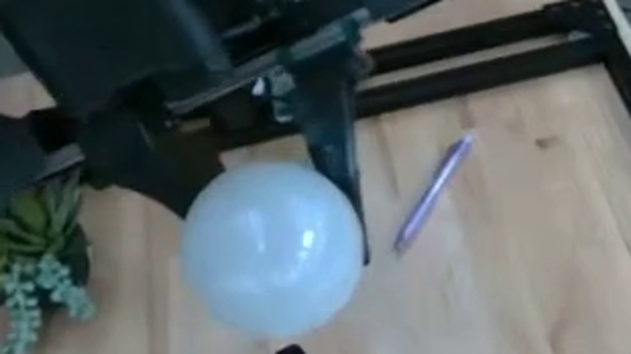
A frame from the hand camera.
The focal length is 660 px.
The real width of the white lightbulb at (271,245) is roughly 58 millimeters.
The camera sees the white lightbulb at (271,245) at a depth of 201 millimeters.
